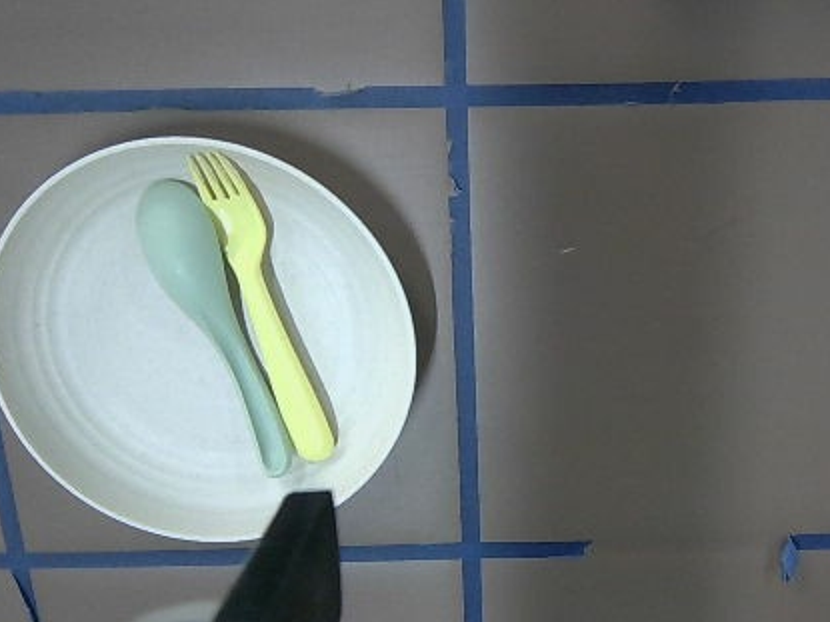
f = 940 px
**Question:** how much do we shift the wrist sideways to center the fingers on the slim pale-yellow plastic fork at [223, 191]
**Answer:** left by 165 mm

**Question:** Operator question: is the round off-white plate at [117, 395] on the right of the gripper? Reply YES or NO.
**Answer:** NO

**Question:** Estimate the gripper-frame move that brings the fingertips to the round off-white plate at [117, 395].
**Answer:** left by 229 mm, down by 77 mm, forward by 283 mm

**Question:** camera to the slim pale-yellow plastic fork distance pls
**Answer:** 424 mm

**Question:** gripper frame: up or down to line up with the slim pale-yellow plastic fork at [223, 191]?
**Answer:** up

